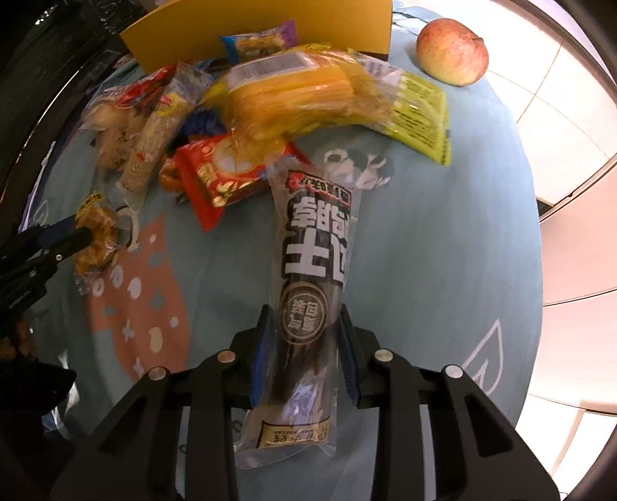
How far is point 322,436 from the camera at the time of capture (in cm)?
8.1

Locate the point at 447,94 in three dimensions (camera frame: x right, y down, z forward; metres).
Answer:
(0.140, -0.156, 0.164)

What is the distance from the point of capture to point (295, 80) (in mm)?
104

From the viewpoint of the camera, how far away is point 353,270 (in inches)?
5.31

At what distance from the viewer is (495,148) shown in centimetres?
14.1

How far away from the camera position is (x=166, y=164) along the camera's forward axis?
140mm

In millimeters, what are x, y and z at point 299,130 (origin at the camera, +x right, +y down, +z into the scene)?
(-4, -70, 124)

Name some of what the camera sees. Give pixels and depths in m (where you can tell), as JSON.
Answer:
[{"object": "apple", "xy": [453, 52]}, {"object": "red bag", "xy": [220, 174], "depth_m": 0.126}, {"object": "yellow cake pack", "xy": [301, 89], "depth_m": 0.105}]

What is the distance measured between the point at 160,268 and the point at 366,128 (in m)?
0.191

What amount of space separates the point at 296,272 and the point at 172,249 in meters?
0.110

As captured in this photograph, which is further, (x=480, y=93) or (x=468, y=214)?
(x=480, y=93)

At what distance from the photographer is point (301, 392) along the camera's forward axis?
86mm

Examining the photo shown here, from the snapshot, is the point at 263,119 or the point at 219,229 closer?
the point at 263,119

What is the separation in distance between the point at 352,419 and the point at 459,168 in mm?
183

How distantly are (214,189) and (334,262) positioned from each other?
79mm

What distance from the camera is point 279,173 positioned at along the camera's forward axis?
12.2 centimetres

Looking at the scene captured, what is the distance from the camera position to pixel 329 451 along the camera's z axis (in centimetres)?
10.2

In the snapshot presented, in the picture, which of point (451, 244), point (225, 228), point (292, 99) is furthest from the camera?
point (225, 228)
